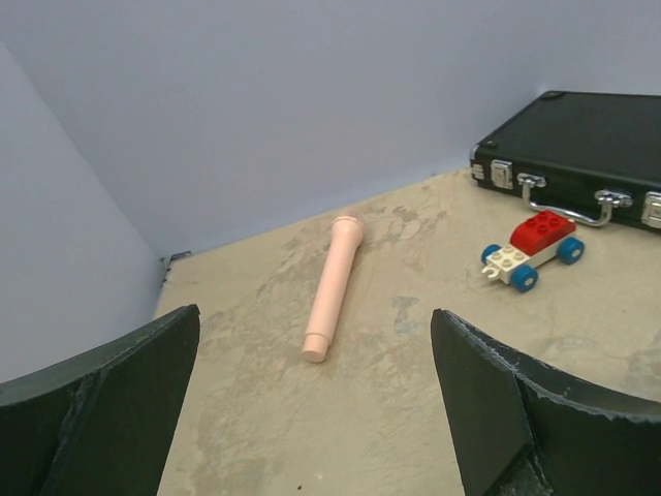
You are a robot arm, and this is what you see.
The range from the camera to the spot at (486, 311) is 0.422 meters.
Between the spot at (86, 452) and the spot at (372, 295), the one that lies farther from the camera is the spot at (372, 295).
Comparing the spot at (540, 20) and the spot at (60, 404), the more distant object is the spot at (540, 20).
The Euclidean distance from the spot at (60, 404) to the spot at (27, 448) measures 0.008 meters.
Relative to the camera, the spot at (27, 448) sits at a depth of 0.064 meters.
